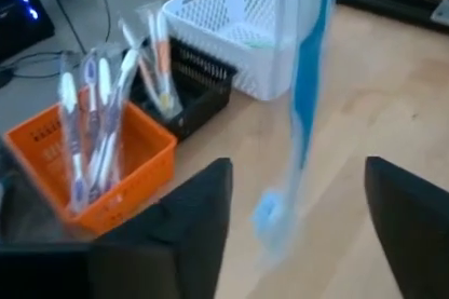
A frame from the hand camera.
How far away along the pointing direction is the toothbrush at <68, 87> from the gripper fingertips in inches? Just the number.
10
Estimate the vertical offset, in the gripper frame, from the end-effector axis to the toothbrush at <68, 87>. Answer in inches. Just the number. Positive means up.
-2
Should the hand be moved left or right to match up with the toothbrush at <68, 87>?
left
